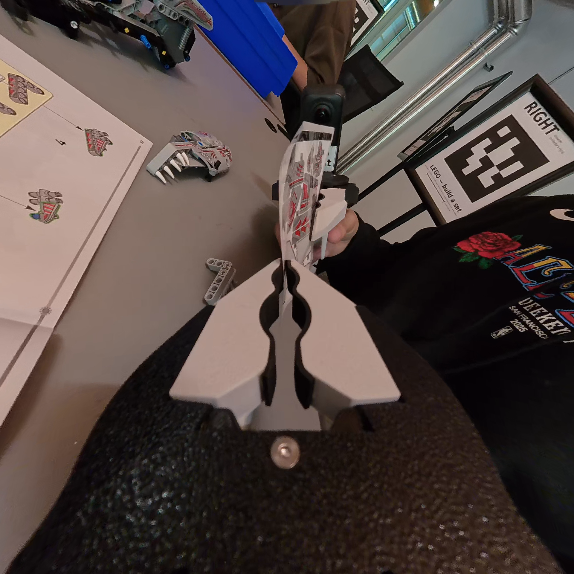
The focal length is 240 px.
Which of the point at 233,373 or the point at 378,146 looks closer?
the point at 233,373

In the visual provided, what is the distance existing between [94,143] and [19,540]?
22.5cm

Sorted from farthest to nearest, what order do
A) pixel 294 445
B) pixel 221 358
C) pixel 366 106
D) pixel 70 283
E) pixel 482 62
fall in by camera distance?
1. pixel 482 62
2. pixel 366 106
3. pixel 70 283
4. pixel 221 358
5. pixel 294 445

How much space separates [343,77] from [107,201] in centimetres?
145.5

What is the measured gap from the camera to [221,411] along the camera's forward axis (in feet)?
0.199

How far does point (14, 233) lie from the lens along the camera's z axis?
12.1 cm

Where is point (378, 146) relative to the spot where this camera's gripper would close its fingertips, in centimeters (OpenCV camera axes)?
(134.8, -204.6, 339.1)

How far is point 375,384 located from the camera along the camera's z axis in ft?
0.222

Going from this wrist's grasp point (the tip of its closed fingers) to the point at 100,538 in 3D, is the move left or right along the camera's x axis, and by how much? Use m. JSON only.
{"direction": "left", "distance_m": 0.031}

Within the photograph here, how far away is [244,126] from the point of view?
40.8cm

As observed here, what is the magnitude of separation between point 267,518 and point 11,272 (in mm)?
153

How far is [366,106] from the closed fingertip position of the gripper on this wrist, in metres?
1.294

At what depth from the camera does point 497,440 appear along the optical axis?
190 millimetres

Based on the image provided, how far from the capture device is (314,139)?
0.491 ft

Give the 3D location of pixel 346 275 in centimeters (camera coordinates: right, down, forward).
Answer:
(10.6, -2.0, 42.8)

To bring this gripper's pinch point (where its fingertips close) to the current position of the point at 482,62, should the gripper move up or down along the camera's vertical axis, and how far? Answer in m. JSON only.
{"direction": "up", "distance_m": 2.565}

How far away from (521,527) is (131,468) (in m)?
0.075

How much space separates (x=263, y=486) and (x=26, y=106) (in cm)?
25.0

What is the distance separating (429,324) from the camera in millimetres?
271

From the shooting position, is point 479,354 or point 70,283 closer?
point 70,283

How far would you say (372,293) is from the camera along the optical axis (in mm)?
355

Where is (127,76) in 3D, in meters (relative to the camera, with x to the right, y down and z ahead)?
(-0.161, -0.212, 0.243)

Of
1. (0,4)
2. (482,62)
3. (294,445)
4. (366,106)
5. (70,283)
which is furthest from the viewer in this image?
(482,62)

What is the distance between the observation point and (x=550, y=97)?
0.534 metres

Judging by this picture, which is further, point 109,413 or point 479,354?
point 479,354

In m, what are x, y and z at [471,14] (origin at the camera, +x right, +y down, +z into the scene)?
(2.078, -3.076, 2.715)

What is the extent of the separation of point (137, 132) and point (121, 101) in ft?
0.110
